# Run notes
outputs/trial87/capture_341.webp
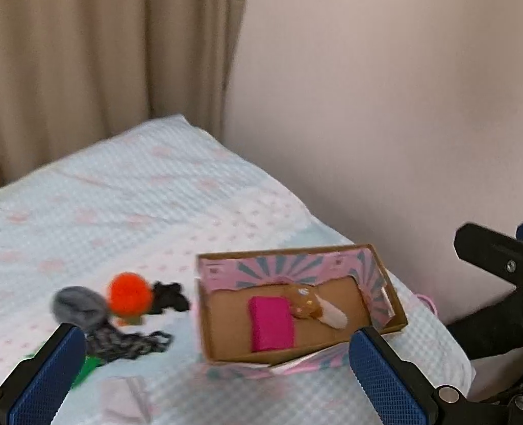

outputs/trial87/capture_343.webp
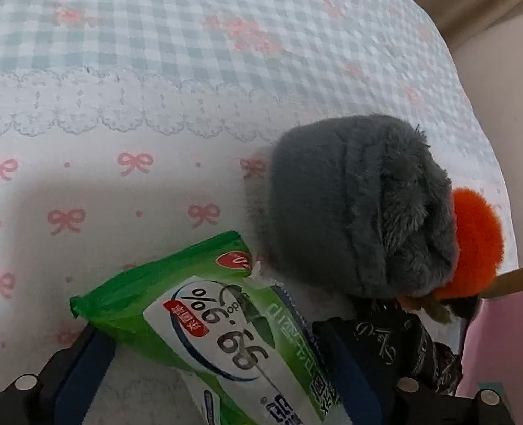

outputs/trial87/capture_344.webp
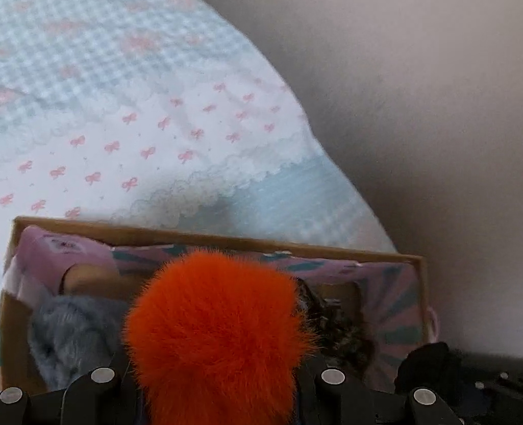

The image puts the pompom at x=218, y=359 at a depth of 7.7 centimetres.
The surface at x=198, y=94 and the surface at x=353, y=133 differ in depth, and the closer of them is the surface at x=198, y=94.
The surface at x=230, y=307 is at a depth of 8.9 centimetres.
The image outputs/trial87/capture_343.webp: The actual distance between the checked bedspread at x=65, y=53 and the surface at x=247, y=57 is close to 11.7 centimetres.
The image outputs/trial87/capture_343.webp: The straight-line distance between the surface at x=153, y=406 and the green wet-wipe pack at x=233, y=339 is 5.5 centimetres.
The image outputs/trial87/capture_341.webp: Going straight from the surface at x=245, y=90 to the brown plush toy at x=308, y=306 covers 71.4 centimetres.
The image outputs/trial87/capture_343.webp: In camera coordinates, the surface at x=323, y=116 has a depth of 21.7 centimetres.
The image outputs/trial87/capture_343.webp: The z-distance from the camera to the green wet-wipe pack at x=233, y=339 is 8.9 centimetres.
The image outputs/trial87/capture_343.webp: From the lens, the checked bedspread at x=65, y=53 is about 13.1 centimetres away.
